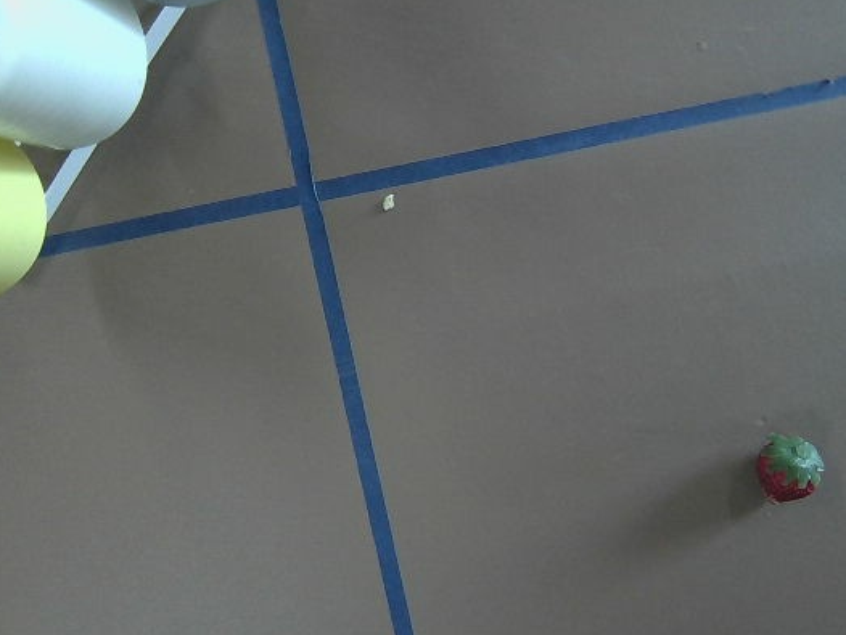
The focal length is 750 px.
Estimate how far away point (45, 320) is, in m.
0.379
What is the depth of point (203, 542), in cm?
39.2
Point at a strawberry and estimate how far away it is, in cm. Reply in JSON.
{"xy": [790, 467], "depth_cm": 36.1}
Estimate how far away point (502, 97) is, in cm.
37.0
